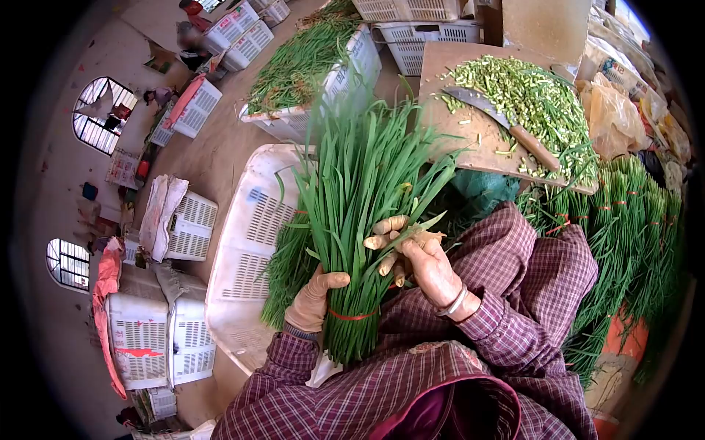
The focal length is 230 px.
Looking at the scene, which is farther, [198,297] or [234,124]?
[234,124]

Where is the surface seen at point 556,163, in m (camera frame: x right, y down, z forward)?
(0.367, -0.108, 0.287)

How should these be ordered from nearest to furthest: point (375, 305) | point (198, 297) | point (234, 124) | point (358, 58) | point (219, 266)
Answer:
point (375, 305) < point (219, 266) < point (358, 58) < point (198, 297) < point (234, 124)

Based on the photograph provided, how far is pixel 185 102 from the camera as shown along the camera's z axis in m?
1.551

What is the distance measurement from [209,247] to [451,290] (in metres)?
1.426

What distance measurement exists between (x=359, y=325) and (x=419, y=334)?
11.1 centimetres

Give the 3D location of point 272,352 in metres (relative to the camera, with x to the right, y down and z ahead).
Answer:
(-0.147, 0.225, 0.320)

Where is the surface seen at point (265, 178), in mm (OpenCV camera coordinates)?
(-331, -153, 751)

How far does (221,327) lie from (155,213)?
930 mm

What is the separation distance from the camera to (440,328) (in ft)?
1.087

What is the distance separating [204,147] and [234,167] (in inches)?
31.68

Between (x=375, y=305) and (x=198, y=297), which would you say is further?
(x=198, y=297)

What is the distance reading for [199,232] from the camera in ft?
3.653

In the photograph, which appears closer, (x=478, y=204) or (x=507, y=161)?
(x=507, y=161)

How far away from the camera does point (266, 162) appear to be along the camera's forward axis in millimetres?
729

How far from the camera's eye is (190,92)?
1555 millimetres

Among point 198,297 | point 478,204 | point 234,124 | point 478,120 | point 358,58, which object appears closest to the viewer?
point 478,120

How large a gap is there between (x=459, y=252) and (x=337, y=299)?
0.791ft

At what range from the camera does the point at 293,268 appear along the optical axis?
70.7 centimetres

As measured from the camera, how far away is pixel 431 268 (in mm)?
234

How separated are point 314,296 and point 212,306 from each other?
547 mm

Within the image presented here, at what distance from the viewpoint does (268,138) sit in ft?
4.004

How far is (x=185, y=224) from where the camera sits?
3.309ft
